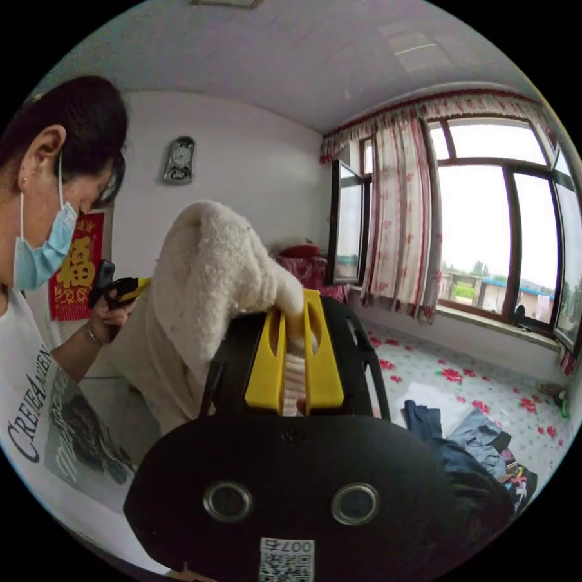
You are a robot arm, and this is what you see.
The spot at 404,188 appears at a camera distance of 1.66 m.
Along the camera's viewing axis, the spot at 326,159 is 2.38 m out.
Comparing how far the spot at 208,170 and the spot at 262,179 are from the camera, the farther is the spot at 262,179.
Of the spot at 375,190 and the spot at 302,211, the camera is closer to the spot at 375,190.
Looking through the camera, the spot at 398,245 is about 1.84 m away.
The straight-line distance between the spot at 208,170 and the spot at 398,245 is 2.36 m.
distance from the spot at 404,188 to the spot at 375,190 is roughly 0.41 m
